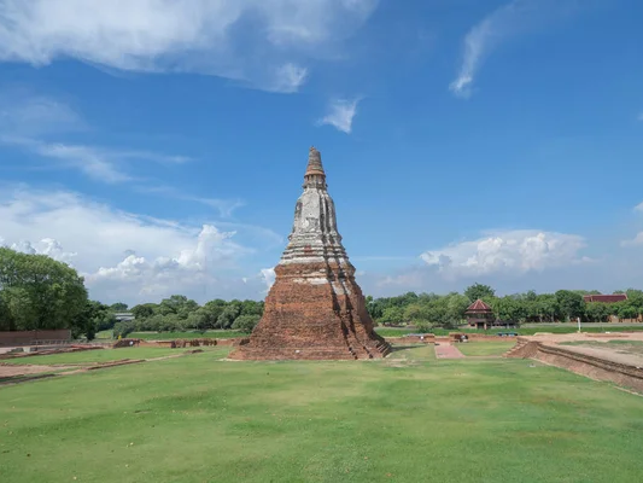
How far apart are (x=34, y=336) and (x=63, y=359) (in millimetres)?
14140

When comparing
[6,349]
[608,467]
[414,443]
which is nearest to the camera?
[608,467]

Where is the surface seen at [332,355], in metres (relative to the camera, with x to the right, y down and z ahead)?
(0.54, 5.60, 24.48)

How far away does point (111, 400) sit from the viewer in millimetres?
14190

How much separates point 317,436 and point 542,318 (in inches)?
2807

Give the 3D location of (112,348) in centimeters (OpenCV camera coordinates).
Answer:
(-1636, 838, 3935)

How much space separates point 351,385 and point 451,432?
6.74 metres

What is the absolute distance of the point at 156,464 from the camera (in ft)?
26.3

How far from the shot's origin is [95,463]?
821cm

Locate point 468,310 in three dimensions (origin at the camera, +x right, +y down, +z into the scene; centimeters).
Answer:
(1904, 898, 6425)

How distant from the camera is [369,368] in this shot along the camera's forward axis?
2047 centimetres

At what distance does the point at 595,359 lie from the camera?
16.0m

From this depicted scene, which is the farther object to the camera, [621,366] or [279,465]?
[621,366]

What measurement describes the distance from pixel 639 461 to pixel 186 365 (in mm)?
20351

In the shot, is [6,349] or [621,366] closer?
[621,366]

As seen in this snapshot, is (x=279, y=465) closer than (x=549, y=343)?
Yes

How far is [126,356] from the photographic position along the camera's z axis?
1219 inches

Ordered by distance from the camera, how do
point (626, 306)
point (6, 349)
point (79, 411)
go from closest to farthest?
1. point (79, 411)
2. point (6, 349)
3. point (626, 306)

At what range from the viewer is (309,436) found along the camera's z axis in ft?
30.7

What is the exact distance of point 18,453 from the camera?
8908mm

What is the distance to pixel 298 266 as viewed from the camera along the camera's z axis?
2813 cm

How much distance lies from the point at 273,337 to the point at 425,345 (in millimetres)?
13858

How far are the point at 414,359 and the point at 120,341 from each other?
91.5 ft
